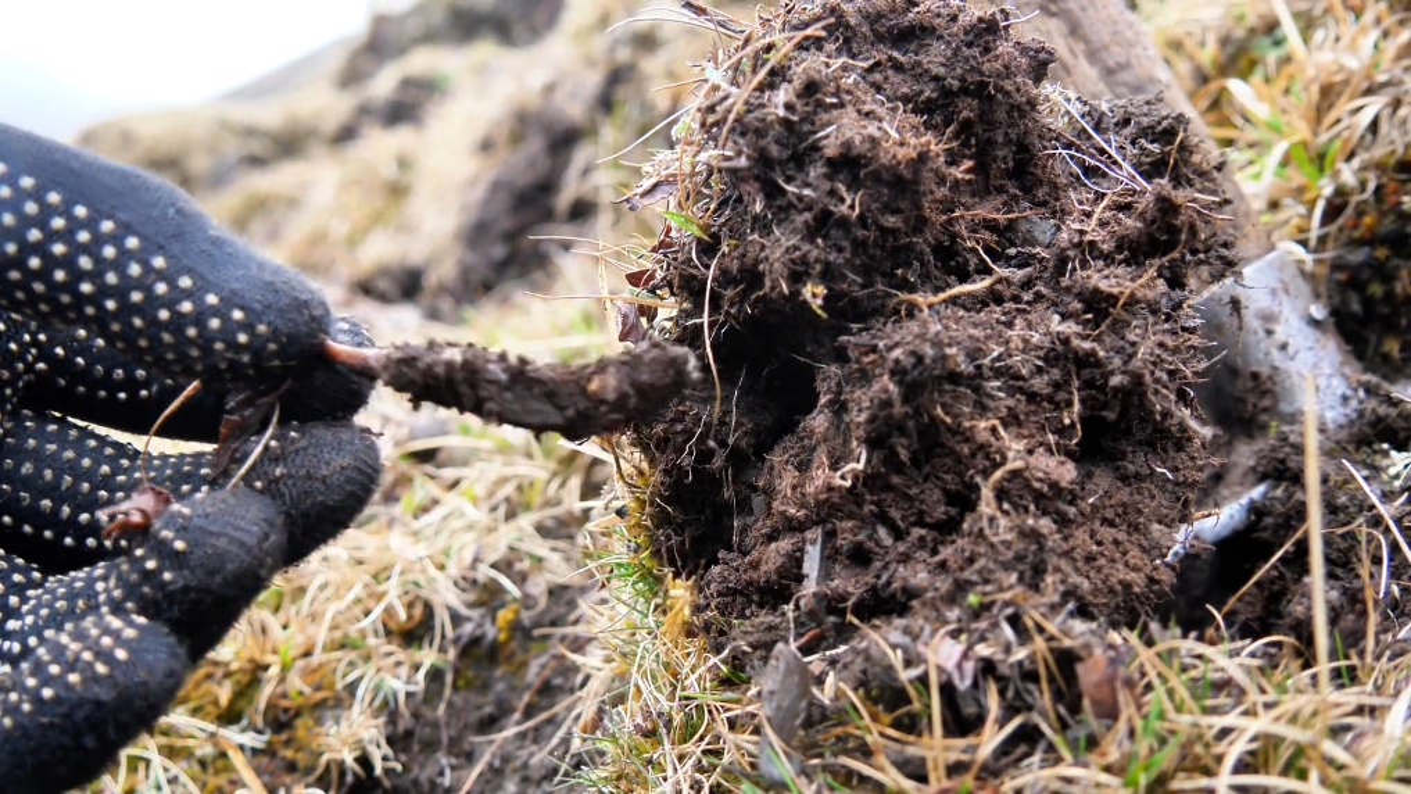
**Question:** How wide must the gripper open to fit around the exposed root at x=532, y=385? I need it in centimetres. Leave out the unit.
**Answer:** 1.0

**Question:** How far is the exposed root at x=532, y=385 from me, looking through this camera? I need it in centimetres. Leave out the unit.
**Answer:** 17.5

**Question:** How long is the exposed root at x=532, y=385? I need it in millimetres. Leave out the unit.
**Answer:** 55

